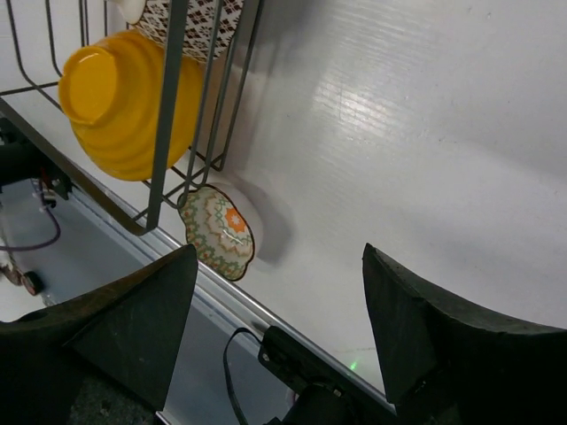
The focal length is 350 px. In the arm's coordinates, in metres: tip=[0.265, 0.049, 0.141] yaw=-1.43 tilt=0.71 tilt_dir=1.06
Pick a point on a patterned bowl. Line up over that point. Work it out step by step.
Patterned bowl: pixel (213, 212)
Spot straight below the gripper: (390, 167)
Gap right in the picture ≈ -0.174 m
Gap up in the picture ≈ -0.081 m
Picture right, in the arm's axes = (cos(yaw), sin(yaw)) = (cos(-1.43), sin(-1.43)) = (0.140, -0.990)
Picture up, in the arm's axes = (-sin(yaw), cos(yaw)) = (0.990, 0.140)
Move = gap right × picture right + gap up × picture up = -0.174 × (0.140, -0.990) + (-0.081) × (0.990, 0.140) = (-0.105, 0.161) m
Target = tip + move = (0.265, 0.049) + (-0.105, 0.161) = (0.160, 0.210) m
Length of the move = √((-0.105)² + 0.161²) = 0.192 m
Already lined up (within 0.02 m)? 0.192 ≥ 0.02, so no
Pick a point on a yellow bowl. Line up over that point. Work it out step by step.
Yellow bowl: pixel (111, 80)
Spot straight below the gripper: (390, 167)
Gap right in the picture ≈ -0.170 m
Gap up in the picture ≈ 0.056 m
Picture right, in the arm's axes = (cos(yaw), sin(yaw)) = (cos(-1.43), sin(-1.43)) = (0.140, -0.990)
Picture up, in the arm's axes = (-sin(yaw), cos(yaw)) = (0.990, 0.140)
Move = gap right × picture right + gap up × picture up = -0.170 × (0.140, -0.990) + 0.056 × (0.990, 0.140) = (0.032, 0.176) m
Target = tip + move = (0.265, 0.049) + (0.032, 0.176) = (0.297, 0.225) m
Length of the move = √(0.032² + 0.176²) = 0.179 m
Already lined up (within 0.02 m)? 0.179 ≥ 0.02, so no
